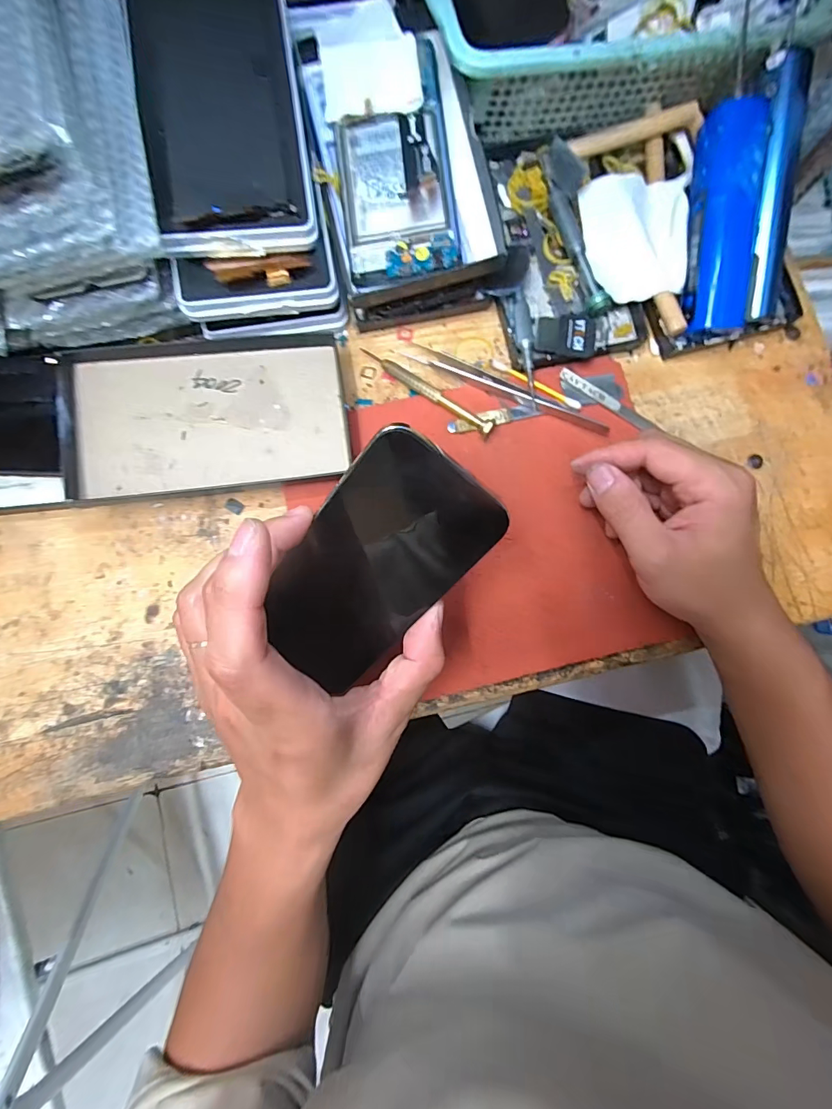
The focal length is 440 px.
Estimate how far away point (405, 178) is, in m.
0.275
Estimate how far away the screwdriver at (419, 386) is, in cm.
31.3
